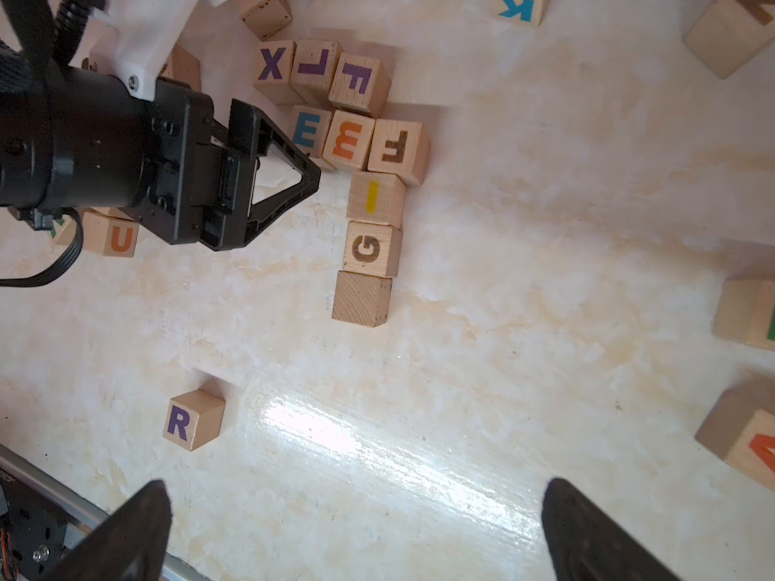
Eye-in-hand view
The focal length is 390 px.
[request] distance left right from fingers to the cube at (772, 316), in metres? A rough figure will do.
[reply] Right 0.19 m.
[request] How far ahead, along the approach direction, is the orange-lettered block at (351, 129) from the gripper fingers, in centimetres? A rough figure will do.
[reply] Roughly 20 cm.
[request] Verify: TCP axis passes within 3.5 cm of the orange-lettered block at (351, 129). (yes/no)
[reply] No.
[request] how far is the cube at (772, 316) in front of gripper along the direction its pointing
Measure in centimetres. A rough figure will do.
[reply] Roughly 9 cm.
